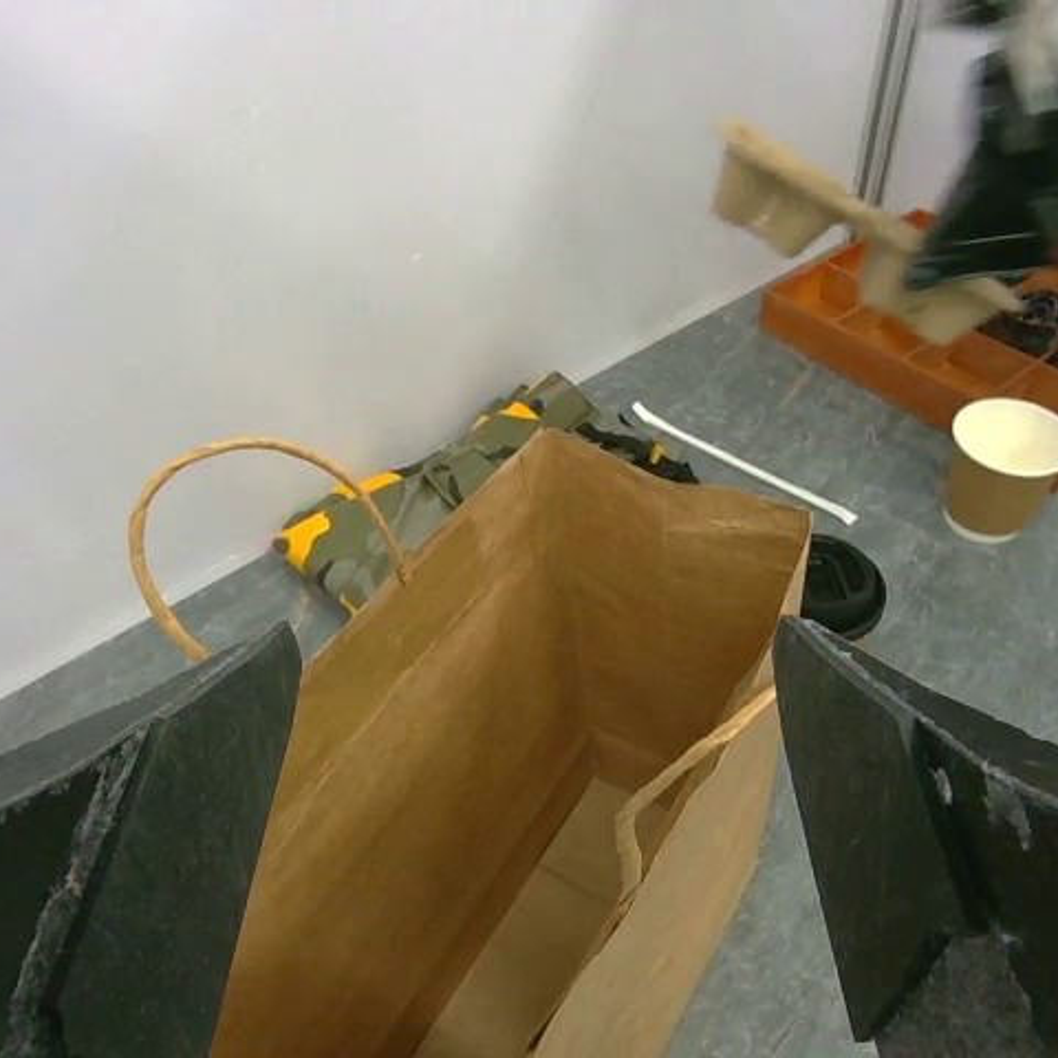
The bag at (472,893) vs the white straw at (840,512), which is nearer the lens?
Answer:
The bag.
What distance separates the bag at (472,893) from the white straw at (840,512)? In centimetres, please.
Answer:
Approximately 45.4 cm.
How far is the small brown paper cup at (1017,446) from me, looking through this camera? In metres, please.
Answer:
Approximately 0.662 m.
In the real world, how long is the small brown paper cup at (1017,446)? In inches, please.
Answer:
Approximately 4.5 in.
